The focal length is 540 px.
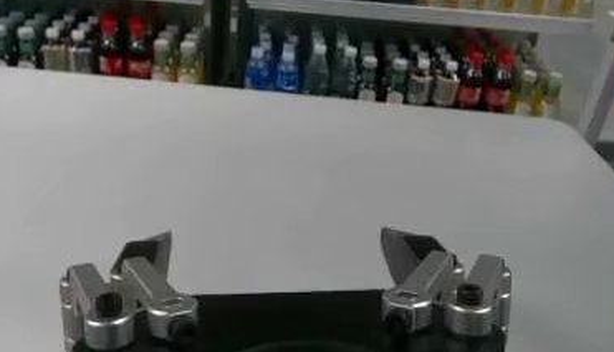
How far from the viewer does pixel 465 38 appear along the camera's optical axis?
60.38 inches

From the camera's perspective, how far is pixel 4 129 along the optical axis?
19.64 inches

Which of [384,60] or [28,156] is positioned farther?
[384,60]

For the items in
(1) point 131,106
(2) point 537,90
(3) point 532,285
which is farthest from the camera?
(2) point 537,90

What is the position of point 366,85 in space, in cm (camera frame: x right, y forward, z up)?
(15.6, 143.1, 24.1)

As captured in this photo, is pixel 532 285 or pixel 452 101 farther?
pixel 452 101

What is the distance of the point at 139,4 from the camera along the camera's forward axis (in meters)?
1.470

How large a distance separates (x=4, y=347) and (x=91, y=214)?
12.8 centimetres

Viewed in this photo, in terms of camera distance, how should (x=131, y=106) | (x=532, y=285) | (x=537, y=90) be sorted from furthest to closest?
(x=537, y=90) → (x=131, y=106) → (x=532, y=285)

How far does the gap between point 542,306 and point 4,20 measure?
1.472 metres

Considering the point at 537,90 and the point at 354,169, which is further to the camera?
the point at 537,90

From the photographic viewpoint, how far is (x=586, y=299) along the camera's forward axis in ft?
1.254

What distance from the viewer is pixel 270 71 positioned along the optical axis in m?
1.425

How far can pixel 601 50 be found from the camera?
135.8 centimetres

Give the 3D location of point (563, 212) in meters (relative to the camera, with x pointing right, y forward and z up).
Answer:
(0.221, 0.474, -0.031)

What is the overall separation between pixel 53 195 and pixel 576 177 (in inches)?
18.58

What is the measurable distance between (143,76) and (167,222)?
3.583 feet

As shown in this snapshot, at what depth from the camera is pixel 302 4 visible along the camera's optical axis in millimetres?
1315

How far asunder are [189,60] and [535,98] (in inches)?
36.21

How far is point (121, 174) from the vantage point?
0.457 metres

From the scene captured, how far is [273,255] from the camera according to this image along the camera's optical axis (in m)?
0.390

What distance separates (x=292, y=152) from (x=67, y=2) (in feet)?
4.257

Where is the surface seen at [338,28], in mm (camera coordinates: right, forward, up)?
(90, 1571, 430)
